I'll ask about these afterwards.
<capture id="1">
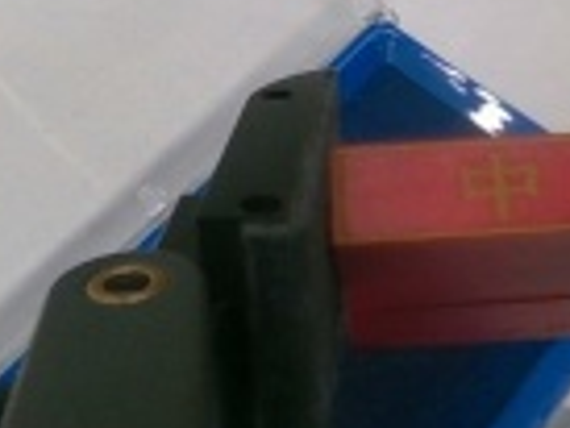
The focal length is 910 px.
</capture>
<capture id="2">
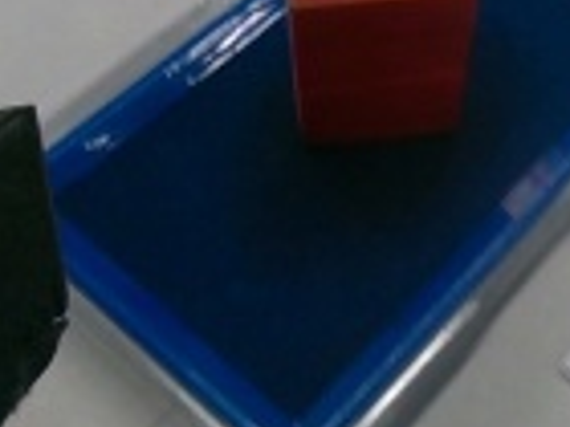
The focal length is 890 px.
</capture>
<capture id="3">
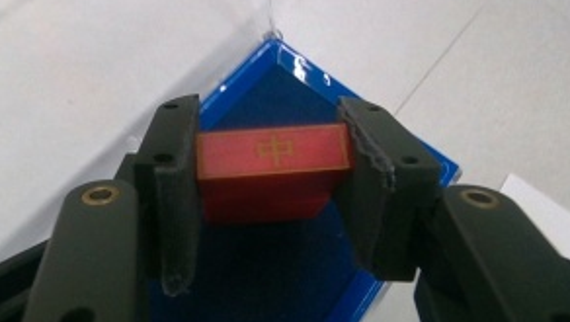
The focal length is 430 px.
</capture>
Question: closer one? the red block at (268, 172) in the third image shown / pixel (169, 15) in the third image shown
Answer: the red block at (268, 172) in the third image shown

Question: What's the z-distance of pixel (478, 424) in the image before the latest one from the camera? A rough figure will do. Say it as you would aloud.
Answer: seventeen centimetres

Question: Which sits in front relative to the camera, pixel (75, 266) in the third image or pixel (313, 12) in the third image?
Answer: pixel (75, 266) in the third image

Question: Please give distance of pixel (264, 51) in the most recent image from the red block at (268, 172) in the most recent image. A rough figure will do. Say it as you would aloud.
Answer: seven centimetres

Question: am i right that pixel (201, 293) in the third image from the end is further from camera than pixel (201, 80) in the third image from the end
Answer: no

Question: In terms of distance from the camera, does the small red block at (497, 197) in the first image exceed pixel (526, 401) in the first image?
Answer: no

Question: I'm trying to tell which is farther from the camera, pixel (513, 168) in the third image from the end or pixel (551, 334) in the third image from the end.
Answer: pixel (551, 334) in the third image from the end

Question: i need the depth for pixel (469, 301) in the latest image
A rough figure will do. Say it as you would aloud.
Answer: seven centimetres

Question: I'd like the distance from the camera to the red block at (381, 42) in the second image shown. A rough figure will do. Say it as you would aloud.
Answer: sixteen centimetres

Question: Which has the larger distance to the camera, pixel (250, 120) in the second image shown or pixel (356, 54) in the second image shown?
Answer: pixel (250, 120) in the second image shown

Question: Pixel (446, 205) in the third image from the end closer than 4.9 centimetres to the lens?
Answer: no

